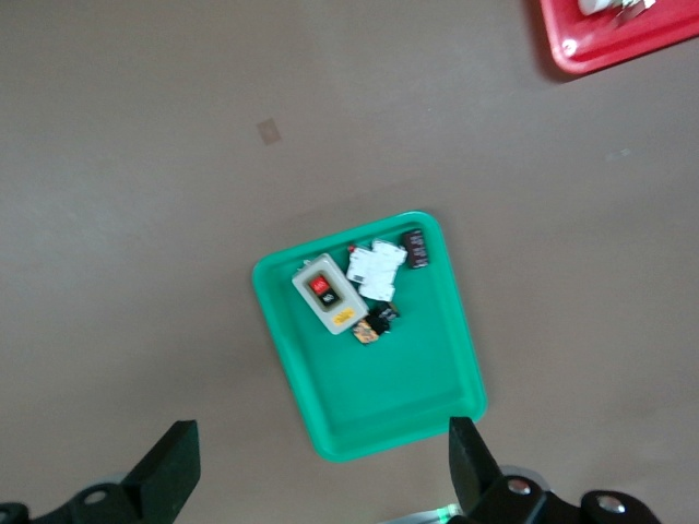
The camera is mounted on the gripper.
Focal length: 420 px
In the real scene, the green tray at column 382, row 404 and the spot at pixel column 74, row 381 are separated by 460 millimeters, point to point.
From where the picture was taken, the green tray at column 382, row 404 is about 641 millimeters away.
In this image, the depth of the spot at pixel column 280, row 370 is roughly 627 millimeters.
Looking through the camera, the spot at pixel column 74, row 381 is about 623 millimeters away.
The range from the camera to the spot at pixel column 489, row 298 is 611 millimeters.
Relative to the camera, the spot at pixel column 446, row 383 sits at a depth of 635 millimeters.
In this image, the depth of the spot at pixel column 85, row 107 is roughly 542 millimeters.
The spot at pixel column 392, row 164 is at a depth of 567 millimeters.
